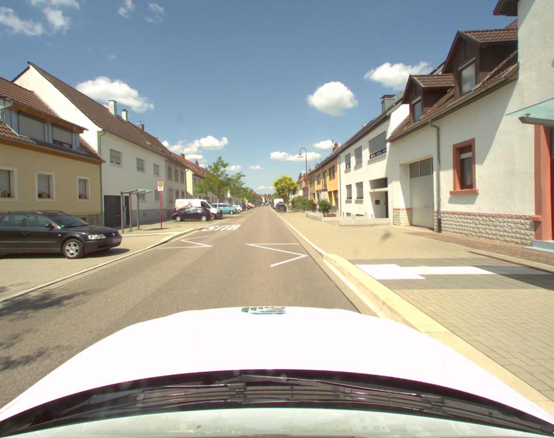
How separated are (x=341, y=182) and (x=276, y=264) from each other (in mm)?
23249

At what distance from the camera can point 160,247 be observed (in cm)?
1076

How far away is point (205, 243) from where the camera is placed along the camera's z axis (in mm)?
11365

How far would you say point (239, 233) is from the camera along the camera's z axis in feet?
47.7

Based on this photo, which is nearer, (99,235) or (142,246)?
(99,235)

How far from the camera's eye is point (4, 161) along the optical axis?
38.4ft

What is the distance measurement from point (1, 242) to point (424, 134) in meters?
16.9

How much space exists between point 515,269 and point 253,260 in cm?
564

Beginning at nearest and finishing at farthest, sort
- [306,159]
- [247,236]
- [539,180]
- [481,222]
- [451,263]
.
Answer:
1. [451,263]
2. [539,180]
3. [481,222]
4. [247,236]
5. [306,159]

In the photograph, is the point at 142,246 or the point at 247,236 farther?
the point at 247,236

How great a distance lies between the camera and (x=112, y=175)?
20815mm

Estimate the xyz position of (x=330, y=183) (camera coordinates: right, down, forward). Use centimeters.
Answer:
(652, -432, 3425)

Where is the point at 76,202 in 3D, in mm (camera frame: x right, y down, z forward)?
(-12808, -1058, 16509)

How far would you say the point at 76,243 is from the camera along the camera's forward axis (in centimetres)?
805

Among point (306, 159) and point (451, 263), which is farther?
point (306, 159)

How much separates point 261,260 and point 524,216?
299 inches

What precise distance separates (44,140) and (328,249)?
16796 mm

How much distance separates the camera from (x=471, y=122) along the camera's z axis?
1008cm

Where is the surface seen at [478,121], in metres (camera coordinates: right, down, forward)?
(6.92, -3.36, 9.78)

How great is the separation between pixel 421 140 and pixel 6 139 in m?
19.2

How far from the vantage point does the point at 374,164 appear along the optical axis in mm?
19461

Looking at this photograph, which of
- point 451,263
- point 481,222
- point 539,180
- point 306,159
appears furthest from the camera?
point 306,159

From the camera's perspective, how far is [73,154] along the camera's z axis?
15734 mm
